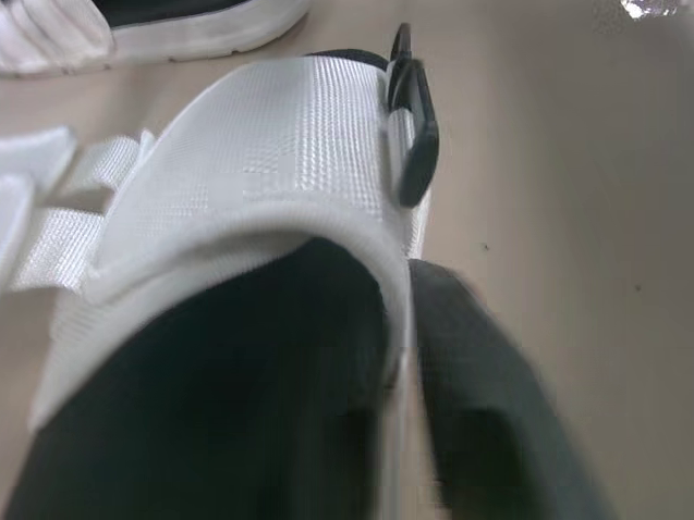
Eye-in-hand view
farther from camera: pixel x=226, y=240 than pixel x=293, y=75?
No
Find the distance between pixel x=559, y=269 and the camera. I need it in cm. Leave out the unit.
14.0
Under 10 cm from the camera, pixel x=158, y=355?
Yes
